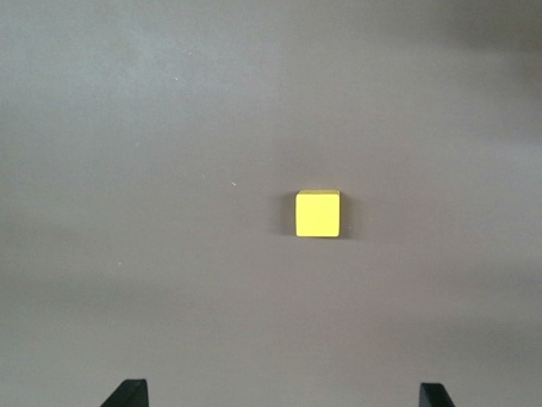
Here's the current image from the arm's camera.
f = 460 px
[request] gripper aperture needed for the yellow block seen at <317, 207>?
[reply] about 49 millimetres
[request] From the camera, how far is the yellow block seen at <317, 207>?
[reply] about 530 millimetres
